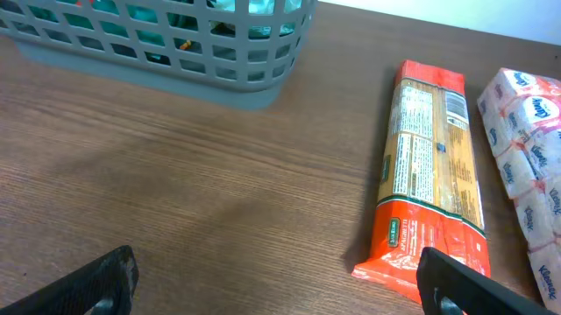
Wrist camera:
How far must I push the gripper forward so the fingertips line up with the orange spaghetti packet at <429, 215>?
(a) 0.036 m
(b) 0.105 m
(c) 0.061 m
(b)
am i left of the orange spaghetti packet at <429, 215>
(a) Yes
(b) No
(a)
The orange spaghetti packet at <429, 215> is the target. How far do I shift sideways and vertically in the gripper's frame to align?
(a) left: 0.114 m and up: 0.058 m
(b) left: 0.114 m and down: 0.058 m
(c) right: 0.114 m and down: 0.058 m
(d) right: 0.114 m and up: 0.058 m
(c)
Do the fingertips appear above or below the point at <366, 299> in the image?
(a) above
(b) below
(a)
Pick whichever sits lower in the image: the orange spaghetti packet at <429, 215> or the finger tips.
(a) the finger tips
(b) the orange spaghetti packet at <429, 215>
(a)
